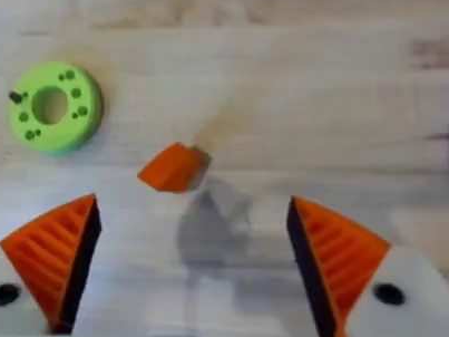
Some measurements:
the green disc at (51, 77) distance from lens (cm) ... 39
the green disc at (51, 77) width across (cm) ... 9
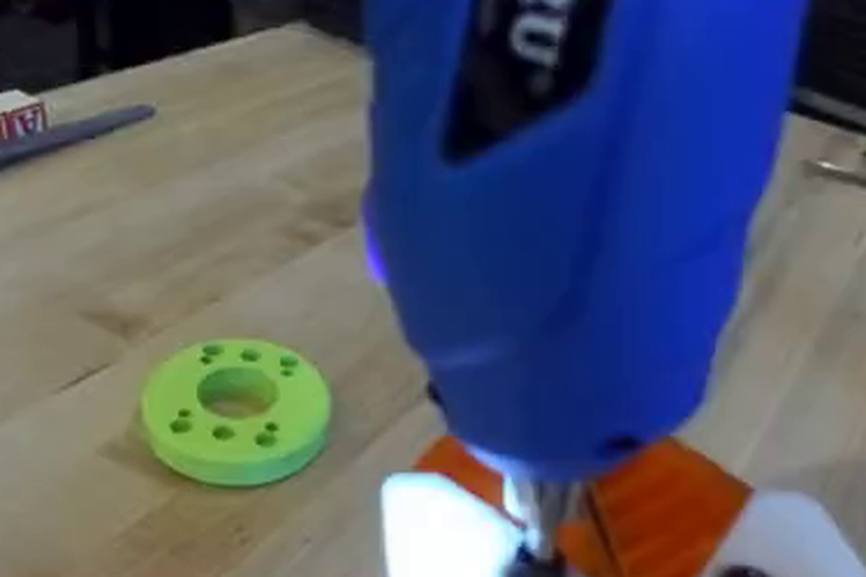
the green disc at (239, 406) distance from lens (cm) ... 41
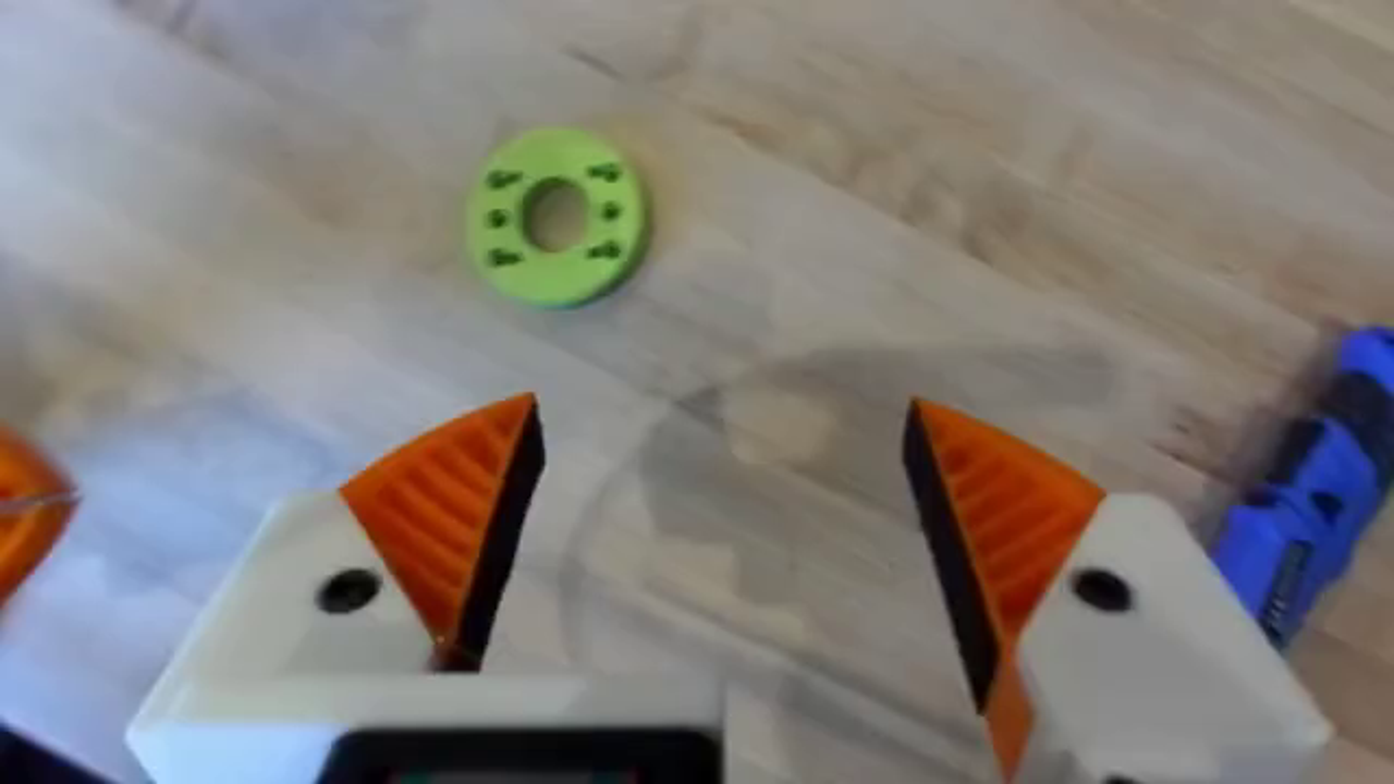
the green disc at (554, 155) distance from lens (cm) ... 40
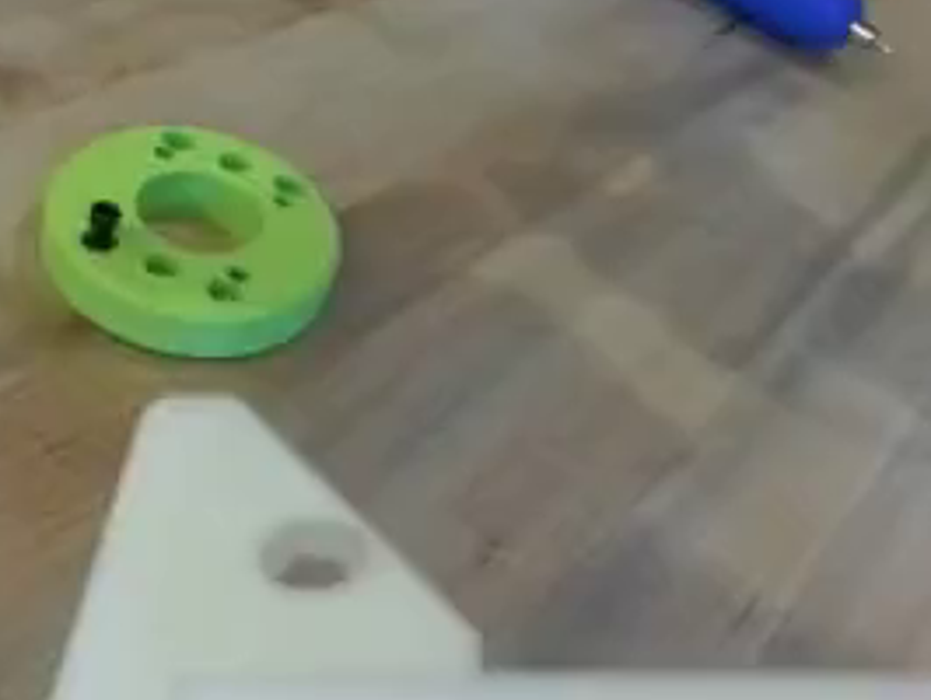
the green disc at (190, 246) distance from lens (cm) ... 39
